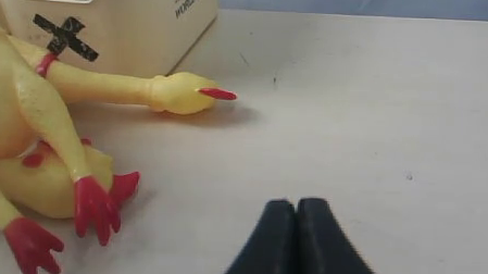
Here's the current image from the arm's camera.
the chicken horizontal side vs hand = left
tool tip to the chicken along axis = 0.24 m
